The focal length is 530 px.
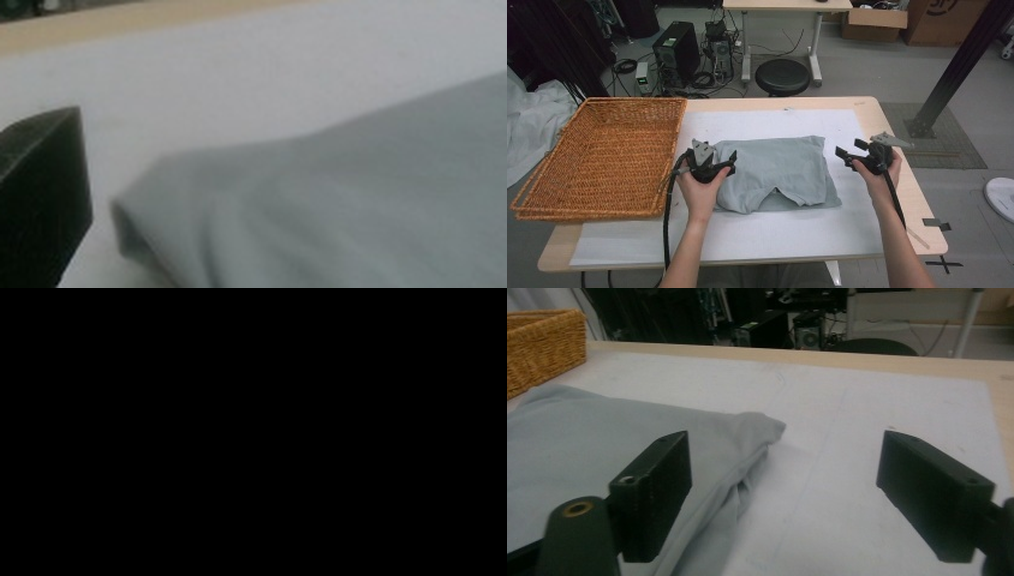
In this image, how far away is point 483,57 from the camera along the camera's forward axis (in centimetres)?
30.5

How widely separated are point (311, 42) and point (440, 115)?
11.6cm

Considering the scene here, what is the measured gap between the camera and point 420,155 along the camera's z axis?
204 mm

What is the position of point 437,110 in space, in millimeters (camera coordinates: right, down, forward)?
(80, -14, 229)

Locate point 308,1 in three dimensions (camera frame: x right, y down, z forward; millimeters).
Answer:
(38, -100, 367)

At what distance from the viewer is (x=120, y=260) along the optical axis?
193 millimetres

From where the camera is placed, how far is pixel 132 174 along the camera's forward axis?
0.751 ft

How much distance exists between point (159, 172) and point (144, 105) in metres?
0.093

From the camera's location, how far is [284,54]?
0.308 metres

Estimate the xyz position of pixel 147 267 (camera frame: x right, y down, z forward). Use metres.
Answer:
(-0.037, 0.043, 0.189)

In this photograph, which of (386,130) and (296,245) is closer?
(296,245)

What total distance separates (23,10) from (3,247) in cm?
148.2

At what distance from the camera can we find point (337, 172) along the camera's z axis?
0.195 meters

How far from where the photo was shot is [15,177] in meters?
0.073

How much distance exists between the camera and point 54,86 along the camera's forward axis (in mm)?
283

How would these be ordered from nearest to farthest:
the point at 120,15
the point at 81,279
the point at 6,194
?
1. the point at 6,194
2. the point at 81,279
3. the point at 120,15

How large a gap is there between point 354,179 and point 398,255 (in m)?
0.035

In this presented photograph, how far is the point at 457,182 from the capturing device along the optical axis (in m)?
0.194

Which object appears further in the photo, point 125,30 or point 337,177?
point 125,30

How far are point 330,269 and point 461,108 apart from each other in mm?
113

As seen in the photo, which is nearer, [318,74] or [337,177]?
[337,177]

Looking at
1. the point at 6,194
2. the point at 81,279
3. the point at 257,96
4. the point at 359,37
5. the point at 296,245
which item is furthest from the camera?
the point at 359,37
